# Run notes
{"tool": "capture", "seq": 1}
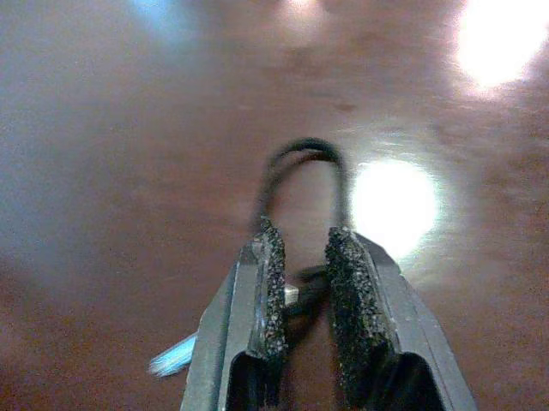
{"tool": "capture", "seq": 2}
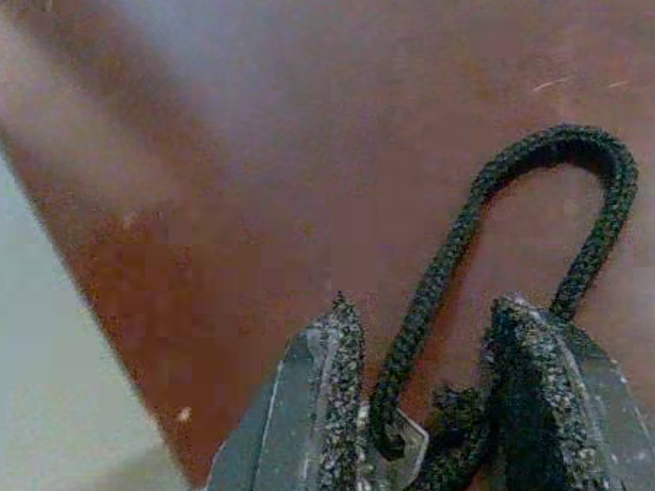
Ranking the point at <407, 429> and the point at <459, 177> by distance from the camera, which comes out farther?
The point at <459, 177>.
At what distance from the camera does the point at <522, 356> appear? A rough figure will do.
9 cm.
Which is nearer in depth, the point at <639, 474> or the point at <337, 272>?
The point at <639, 474>.
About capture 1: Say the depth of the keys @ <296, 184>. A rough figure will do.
13 cm.
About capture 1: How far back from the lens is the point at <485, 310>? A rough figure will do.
10 cm.
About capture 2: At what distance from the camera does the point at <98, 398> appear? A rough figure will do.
12 cm.
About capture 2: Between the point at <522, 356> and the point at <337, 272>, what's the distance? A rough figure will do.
5 cm.
